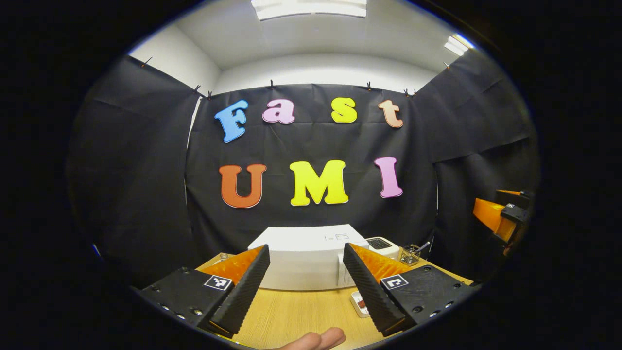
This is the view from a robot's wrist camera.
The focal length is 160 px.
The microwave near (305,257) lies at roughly 42.2 cm from the camera.
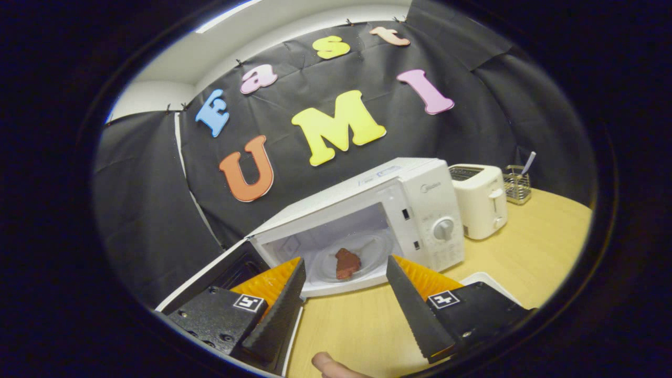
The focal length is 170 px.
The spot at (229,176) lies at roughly 70.9 cm from the camera.
